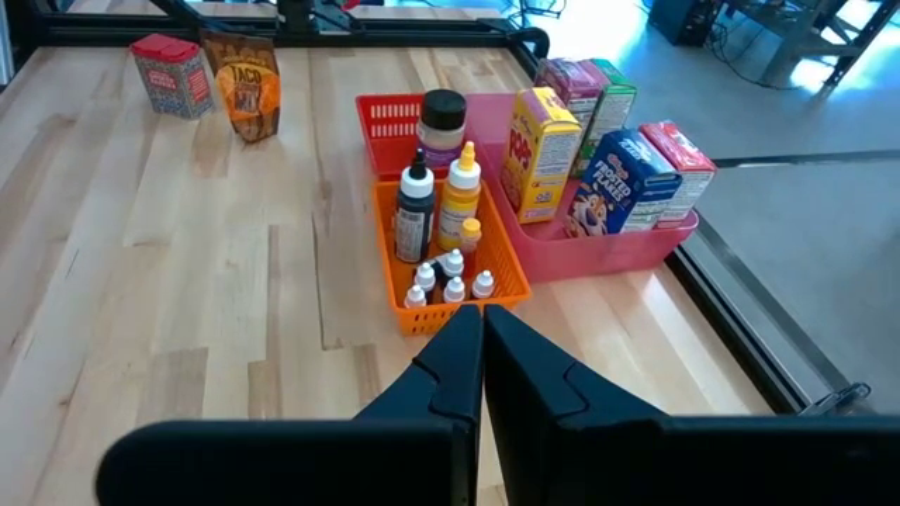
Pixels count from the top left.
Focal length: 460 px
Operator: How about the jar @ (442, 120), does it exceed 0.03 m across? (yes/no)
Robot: Yes.
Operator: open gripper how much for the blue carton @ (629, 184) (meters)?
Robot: About 0.081 m.
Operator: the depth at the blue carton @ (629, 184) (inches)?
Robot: The depth is 15.5 in.
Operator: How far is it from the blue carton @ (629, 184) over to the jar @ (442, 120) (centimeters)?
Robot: 18.2 cm
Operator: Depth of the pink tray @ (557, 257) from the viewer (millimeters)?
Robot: I'd say 422 mm.
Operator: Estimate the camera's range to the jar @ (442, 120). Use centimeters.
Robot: 43.9 cm.
